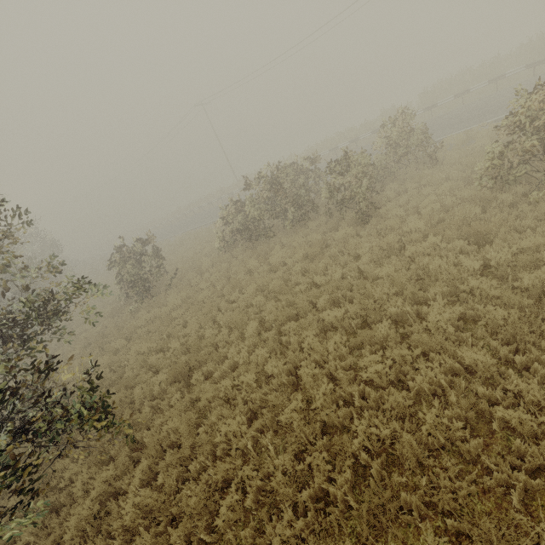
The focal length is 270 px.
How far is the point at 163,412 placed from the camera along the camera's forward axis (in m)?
7.61

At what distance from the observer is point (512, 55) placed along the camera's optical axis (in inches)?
870

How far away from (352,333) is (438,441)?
9.81ft

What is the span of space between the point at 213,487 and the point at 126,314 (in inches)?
458

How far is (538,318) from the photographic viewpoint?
4.88 m

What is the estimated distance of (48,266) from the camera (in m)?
7.12

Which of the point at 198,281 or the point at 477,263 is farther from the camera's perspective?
the point at 198,281

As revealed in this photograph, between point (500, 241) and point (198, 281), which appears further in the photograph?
point (198, 281)

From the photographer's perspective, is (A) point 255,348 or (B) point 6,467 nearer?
(B) point 6,467

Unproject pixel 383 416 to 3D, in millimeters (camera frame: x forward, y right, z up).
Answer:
(4762, 1942, -2522)

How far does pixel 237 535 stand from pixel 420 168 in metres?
14.4

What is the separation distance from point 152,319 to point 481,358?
1253 centimetres

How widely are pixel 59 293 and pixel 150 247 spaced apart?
88.8 feet

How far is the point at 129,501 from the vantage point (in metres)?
5.05

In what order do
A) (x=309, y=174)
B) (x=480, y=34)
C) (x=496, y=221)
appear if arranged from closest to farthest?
1. (x=496, y=221)
2. (x=309, y=174)
3. (x=480, y=34)

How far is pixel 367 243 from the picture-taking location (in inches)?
379

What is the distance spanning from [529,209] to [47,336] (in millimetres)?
25958

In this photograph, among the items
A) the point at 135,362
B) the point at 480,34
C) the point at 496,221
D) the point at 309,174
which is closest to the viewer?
the point at 496,221

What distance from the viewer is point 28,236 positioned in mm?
25219

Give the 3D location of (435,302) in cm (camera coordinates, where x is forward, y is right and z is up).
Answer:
(585, 350, -65)

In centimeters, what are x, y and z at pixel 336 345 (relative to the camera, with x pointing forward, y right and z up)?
(639, 151, -171)

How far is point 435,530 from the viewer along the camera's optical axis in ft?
11.3

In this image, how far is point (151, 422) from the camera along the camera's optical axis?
7.50 metres
